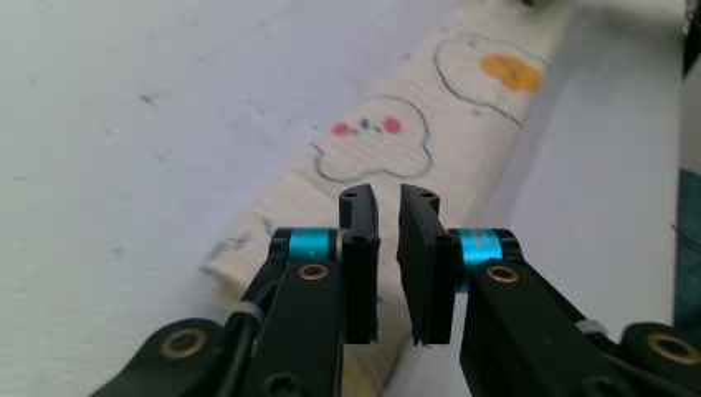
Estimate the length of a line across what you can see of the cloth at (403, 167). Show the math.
Actual size ≈ 7.3 cm
Edges: (330, 126), (481, 211)
Size in pixels = √((481 − 330)² + (211 − 126)²) = 173 px
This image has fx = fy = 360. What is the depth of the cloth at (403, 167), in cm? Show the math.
Depth = focal length × actual size / size in pixels = 360 × 7.3 / 173 = 15.2 cm
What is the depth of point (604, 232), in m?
0.172
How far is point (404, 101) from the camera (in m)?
0.173
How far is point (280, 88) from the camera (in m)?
0.203
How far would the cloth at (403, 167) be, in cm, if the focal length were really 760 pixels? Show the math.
Depth = focal length × actual size / size in pixels = 760 × 7.3 / 173 = 32.1 cm
